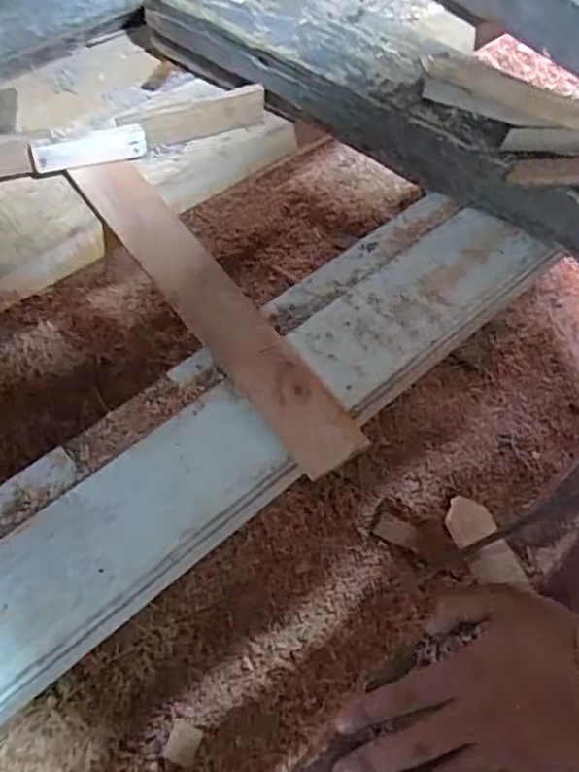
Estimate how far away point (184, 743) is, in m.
0.742
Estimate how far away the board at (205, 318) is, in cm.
52.9
